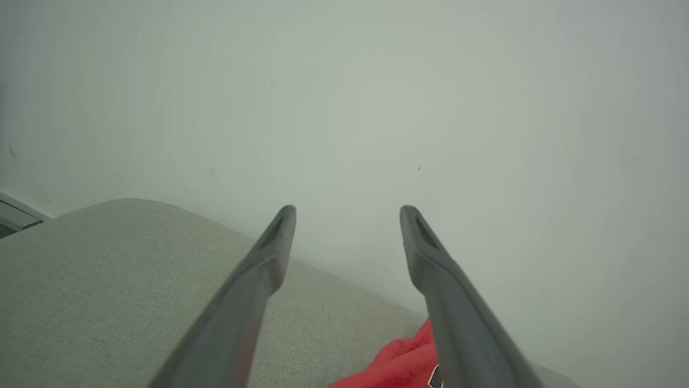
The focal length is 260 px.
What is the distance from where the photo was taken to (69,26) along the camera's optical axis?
19.75 inches

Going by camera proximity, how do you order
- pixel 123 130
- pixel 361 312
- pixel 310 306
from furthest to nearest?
pixel 123 130 → pixel 361 312 → pixel 310 306

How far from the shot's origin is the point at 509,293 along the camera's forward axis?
24.99 inches

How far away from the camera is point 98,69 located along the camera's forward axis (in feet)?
1.71

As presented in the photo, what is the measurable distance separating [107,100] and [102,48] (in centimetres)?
10.4

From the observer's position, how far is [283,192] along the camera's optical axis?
0.58m

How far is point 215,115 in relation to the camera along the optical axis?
0.54m

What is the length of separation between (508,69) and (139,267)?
68.5 centimetres

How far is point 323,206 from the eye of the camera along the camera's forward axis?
1.915ft

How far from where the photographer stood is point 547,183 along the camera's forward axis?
56.6 cm

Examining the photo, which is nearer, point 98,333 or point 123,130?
point 98,333

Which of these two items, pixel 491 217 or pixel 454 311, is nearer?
pixel 454 311

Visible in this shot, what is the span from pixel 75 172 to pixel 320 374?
2.301ft

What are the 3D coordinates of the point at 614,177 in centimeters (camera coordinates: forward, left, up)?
(55.9, -61.3, 2.1)

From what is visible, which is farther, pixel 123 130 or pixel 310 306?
pixel 123 130

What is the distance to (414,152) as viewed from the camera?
1.815 feet

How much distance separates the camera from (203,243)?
14.86 inches

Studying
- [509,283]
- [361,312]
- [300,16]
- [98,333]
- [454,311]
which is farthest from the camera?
[509,283]

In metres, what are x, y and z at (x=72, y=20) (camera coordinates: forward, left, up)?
(0.499, 0.555, 0.342)

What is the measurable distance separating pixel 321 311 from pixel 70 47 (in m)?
0.73

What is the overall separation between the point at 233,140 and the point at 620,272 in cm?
98.3

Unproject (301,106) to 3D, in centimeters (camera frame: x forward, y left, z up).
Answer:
(53.5, 8.3, 16.3)

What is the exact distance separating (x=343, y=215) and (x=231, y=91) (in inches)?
13.76
